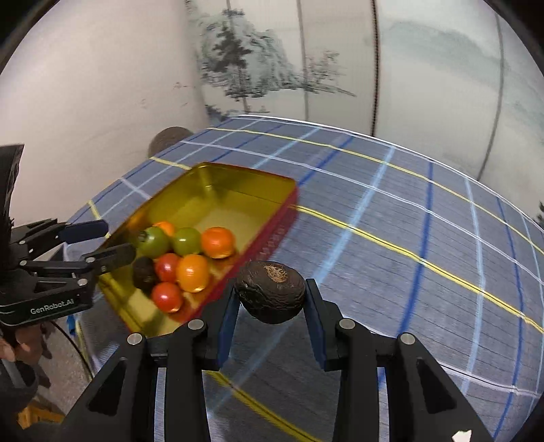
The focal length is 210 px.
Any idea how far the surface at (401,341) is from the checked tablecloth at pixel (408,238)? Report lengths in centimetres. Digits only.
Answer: 21.1
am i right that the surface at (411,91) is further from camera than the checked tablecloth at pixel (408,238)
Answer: yes
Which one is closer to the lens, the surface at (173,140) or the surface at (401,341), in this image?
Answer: surface at (401,341)
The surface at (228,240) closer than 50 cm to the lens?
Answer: yes
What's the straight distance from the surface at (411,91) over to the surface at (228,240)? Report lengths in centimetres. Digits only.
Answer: 80.9
